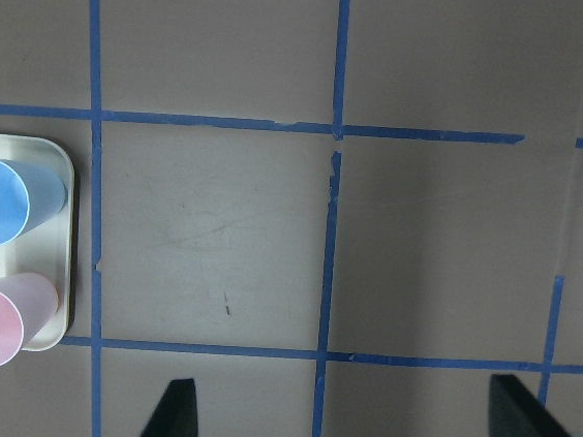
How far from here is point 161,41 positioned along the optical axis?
46.3cm

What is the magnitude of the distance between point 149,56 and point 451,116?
30.0 centimetres

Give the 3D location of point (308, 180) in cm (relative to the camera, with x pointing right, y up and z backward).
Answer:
(1.7, 3.9, -48.1)

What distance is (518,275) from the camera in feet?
1.611

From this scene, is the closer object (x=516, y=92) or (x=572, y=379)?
(x=516, y=92)

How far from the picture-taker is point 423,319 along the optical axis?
1.648 feet

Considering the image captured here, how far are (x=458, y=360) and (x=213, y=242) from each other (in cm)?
28.9

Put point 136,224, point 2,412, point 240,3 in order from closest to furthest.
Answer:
1. point 240,3
2. point 136,224
3. point 2,412

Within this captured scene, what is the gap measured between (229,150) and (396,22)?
0.665ft

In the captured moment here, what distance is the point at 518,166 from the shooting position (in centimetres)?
47.2

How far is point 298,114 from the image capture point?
18.51 inches

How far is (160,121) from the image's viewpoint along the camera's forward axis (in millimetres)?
476

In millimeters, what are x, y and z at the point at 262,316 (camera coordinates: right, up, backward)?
(-31, -104, -508)

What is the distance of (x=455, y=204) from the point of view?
1.575 feet

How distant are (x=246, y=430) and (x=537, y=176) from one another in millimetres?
409

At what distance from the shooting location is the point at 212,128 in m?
0.475

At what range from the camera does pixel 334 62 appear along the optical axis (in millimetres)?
460

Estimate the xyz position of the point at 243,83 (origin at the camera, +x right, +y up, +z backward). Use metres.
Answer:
(-0.047, 0.132, -0.467)

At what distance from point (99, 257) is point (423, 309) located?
34.2cm

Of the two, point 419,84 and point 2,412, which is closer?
point 419,84

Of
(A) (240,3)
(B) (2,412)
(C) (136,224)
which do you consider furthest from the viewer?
(B) (2,412)

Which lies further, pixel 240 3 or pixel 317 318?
pixel 317 318

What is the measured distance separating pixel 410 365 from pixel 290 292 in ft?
0.497
